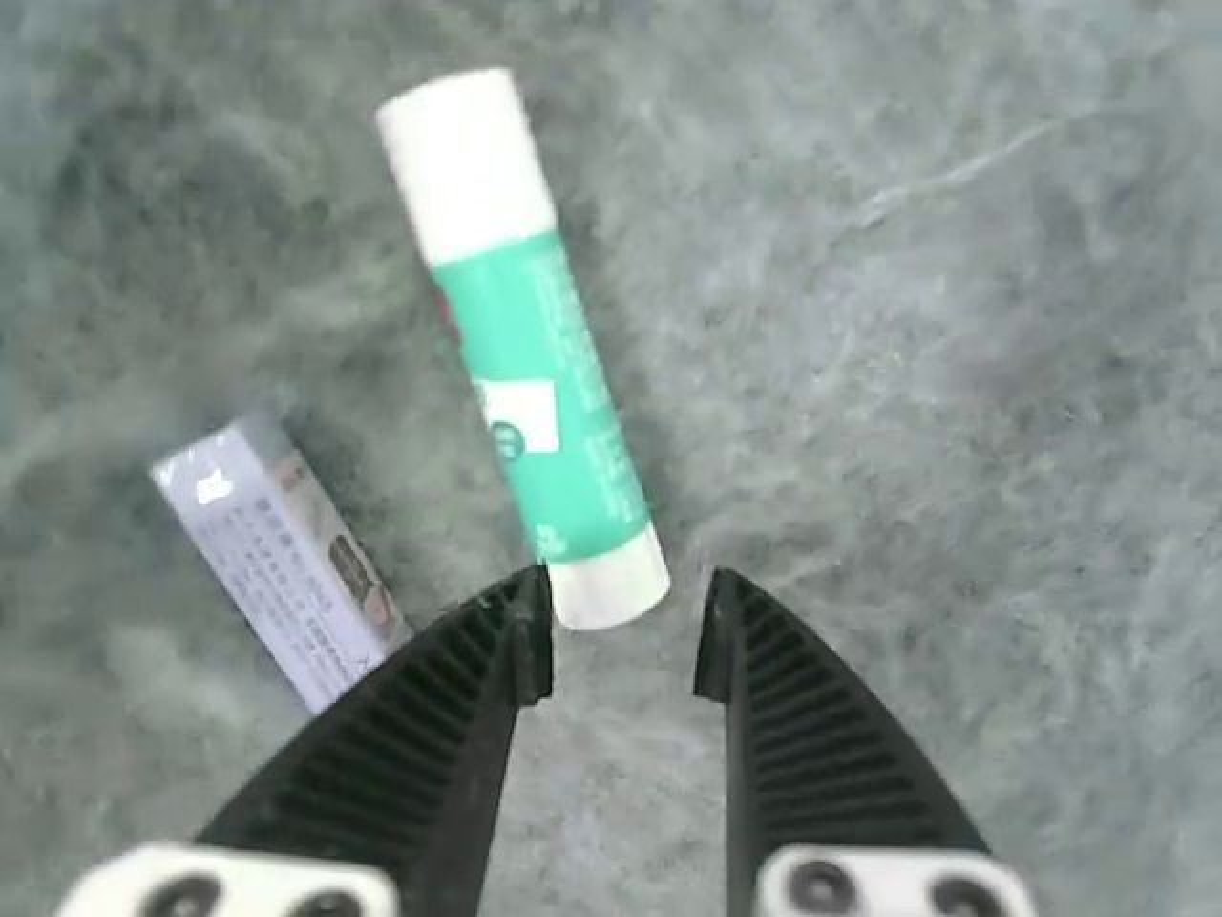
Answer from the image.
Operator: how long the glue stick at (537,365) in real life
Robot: about 8.5 centimetres
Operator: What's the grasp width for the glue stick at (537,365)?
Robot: about 1.9 centimetres
